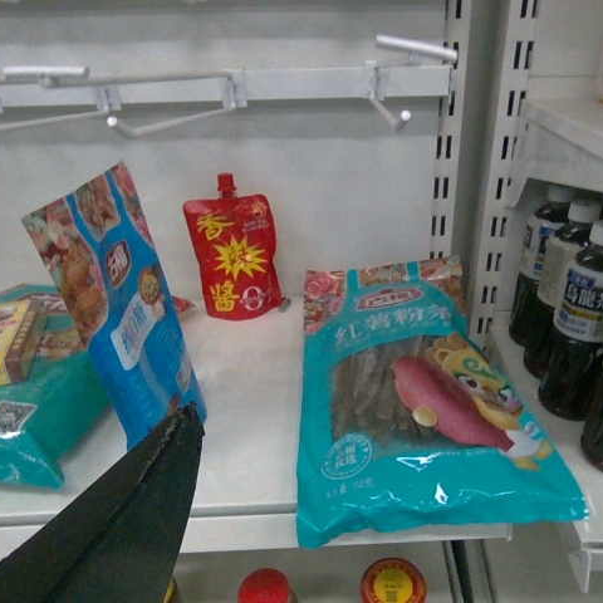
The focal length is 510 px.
fingers -> the teal snack bag at <11, 432>: lateral, vertical, depth? Answer in mm.

268 to the left, 201 down and 207 forward

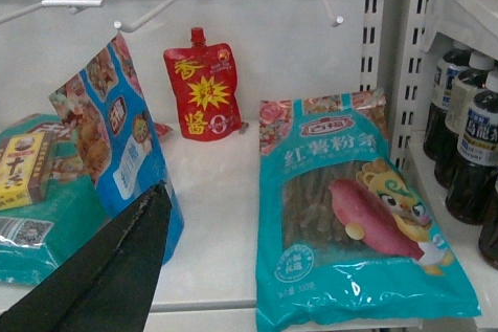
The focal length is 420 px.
fingers -> the teal snack bag at <18, 244>: lateral, vertical, depth? Answer in mm.

280 to the left, 250 down and 207 forward

